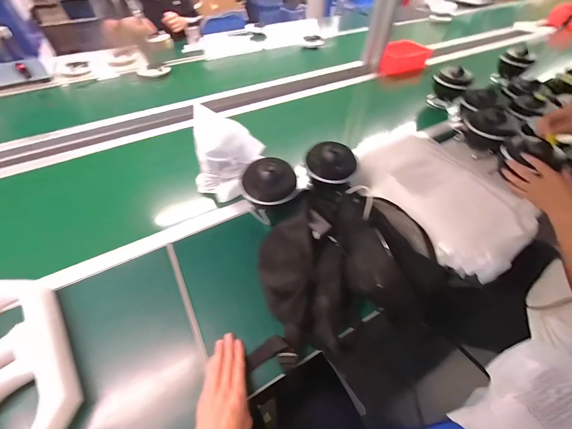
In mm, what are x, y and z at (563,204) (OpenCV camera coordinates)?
(615, -21, 541)

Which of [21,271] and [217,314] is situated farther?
[21,271]

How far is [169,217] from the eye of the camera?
1691mm

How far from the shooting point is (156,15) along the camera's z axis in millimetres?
1275

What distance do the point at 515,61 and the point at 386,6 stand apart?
0.600 metres

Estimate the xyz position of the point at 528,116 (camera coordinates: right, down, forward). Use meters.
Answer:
(0.718, -0.289, 0.721)

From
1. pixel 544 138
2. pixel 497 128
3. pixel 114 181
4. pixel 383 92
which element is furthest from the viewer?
pixel 114 181

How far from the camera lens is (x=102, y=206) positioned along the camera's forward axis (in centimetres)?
145.1

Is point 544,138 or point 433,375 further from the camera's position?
point 433,375

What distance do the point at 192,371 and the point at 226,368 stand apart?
2.30 inches

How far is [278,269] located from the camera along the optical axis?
447 mm

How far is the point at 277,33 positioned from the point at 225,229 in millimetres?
1414

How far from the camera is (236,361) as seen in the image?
402 mm

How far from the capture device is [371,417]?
0.865 m

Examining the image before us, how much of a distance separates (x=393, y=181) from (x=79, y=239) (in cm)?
163.3

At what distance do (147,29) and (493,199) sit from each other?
5.174ft

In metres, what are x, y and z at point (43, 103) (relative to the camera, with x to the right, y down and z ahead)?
(-1.145, -0.525, 1.149)

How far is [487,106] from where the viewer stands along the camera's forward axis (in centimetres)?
72.3

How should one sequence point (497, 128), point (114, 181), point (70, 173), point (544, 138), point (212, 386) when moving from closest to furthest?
point (212, 386), point (544, 138), point (497, 128), point (70, 173), point (114, 181)

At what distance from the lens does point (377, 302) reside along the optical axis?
467 millimetres

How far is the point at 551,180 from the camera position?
550mm

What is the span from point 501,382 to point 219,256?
64.4cm

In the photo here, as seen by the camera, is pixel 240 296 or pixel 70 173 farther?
pixel 70 173
